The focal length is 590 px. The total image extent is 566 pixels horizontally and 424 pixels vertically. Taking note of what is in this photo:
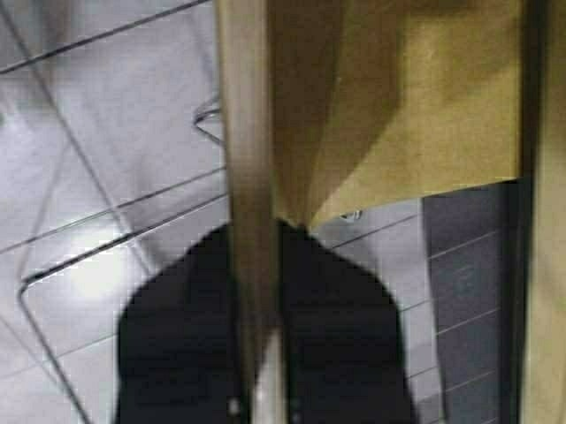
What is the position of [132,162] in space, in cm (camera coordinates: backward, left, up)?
(-97.5, 25.3, 11.1)

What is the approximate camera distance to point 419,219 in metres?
1.193

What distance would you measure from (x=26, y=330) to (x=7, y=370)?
111mm

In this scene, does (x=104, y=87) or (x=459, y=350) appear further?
(x=459, y=350)

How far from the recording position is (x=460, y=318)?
140.3 centimetres

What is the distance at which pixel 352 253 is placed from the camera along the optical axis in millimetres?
1209

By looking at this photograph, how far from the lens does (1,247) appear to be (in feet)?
3.307

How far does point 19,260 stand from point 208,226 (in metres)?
0.336

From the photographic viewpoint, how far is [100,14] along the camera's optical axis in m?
0.833

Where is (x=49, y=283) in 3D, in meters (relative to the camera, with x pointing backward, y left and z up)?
(-1.075, 0.431, -0.100)

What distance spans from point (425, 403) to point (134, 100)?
3.637ft

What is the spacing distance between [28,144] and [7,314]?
0.359 m

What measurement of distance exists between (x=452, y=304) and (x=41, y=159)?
938 mm

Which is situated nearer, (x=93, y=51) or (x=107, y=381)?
(x=93, y=51)

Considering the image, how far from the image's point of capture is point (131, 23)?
849 millimetres

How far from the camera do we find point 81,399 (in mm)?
1264

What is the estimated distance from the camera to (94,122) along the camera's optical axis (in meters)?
0.921

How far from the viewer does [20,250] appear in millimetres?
1020

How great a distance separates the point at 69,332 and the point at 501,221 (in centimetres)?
92.1

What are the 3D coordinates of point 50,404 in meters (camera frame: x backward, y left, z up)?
(-1.246, 0.497, -0.375)

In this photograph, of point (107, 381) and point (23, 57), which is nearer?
point (23, 57)
